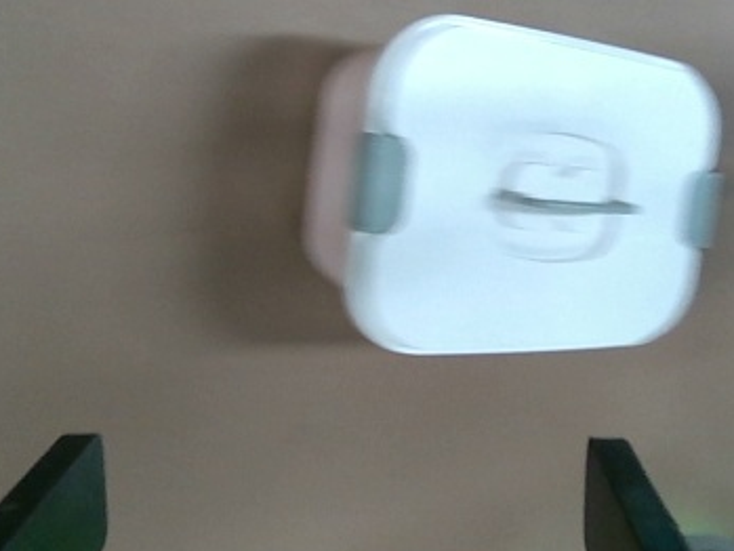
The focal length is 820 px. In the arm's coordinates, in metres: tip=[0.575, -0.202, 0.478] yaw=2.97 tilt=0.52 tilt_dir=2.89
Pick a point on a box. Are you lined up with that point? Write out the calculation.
Box: at (526, 186)
Spot straight below the gripper: (43, 195)
Error right in the picture ≈ 0.309 m
Error up in the picture ≈ -0.004 m
Picture right, in the arm's axes = (cos(yaw), sin(yaw)) = (cos(2.97), sin(2.97)) = (-0.985, 0.171)
Picture up, in the arm's axes = (-sin(yaw), cos(yaw)) = (-0.171, -0.985)
Move = error right × picture right + error up × picture up = 0.309 × (-0.985, 0.171) + (-0.004) × (-0.171, -0.985) = (-0.304, 0.057) m
Target = tip + move = (0.575, -0.202) + (-0.304, 0.057) = (0.271, -0.145) m
Distance to move = √((-0.304)² + 0.057²) = 0.309 m
Lined up (within 0.02 m)? 0.309 ≥ 0.02, so no
